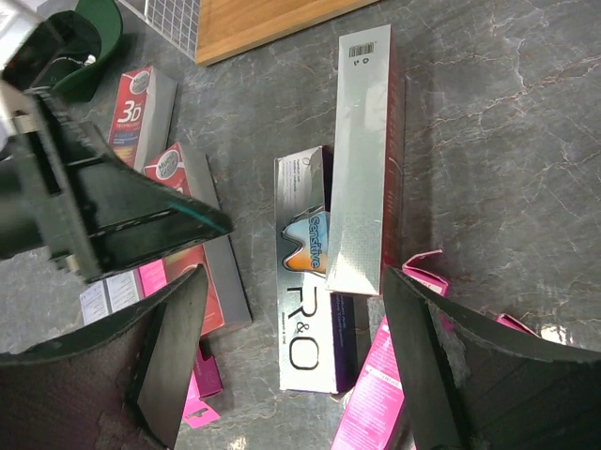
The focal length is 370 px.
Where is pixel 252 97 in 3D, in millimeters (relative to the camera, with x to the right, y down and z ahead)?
(-50, -137, 391)

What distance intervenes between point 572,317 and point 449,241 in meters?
0.088

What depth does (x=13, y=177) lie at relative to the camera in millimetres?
201

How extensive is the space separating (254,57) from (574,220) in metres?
0.333

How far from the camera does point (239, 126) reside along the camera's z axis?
1.289 feet

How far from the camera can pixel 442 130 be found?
290 mm

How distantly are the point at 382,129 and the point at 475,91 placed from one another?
9.3 centimetres

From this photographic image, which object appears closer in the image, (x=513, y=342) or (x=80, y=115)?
(x=513, y=342)

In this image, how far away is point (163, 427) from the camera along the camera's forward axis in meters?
0.101

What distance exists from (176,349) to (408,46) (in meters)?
0.311

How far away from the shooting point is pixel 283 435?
310 mm

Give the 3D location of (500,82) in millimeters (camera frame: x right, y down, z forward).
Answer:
(153, -108, 275)

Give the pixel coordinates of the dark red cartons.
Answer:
(183,187)

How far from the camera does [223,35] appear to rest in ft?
1.335

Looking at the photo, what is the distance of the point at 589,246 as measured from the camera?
233mm

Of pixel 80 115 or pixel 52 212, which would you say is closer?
pixel 52 212

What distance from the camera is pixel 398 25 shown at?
0.323m

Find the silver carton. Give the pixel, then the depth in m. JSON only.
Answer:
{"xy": [362, 159], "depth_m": 0.255}

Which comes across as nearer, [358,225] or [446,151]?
[358,225]
